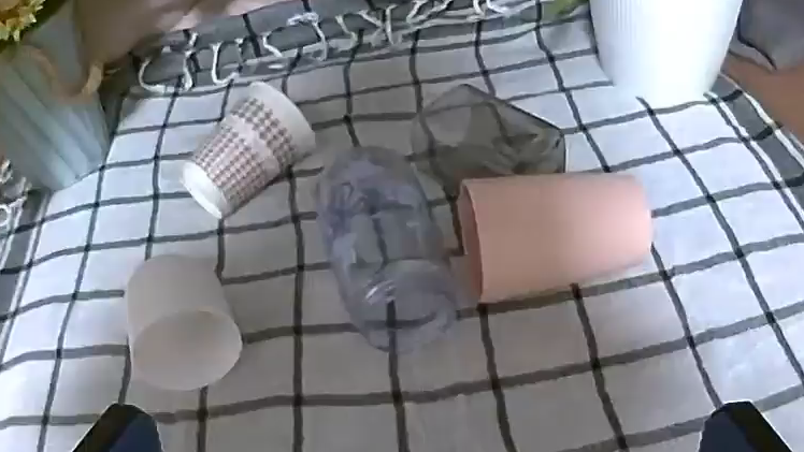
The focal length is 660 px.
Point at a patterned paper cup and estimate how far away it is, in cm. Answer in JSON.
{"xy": [267, 133], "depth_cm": 47.9}
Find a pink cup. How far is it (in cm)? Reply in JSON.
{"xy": [535, 234], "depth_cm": 36.5}
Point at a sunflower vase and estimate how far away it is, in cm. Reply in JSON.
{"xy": [40, 114], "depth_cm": 49.2}
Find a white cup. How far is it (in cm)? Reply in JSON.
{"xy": [183, 336], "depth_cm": 36.3}
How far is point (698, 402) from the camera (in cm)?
33.6
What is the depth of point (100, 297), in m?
0.45
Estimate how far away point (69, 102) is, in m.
0.50
